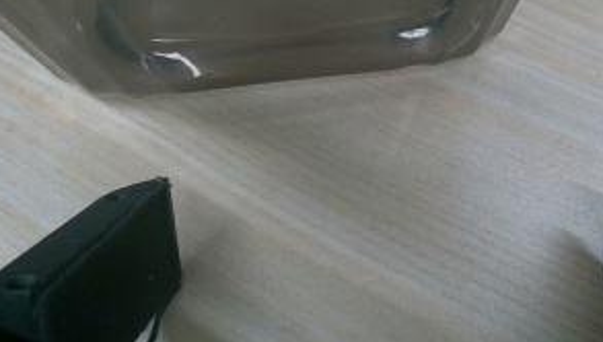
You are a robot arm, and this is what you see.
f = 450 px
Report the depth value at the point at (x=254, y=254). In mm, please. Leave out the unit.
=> 102
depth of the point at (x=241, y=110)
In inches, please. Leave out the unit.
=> 4.7
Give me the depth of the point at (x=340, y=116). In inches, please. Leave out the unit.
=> 4.6
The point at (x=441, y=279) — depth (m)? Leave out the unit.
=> 0.095
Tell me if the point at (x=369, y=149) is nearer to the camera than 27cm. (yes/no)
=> Yes.
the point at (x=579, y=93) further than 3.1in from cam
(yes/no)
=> Yes.
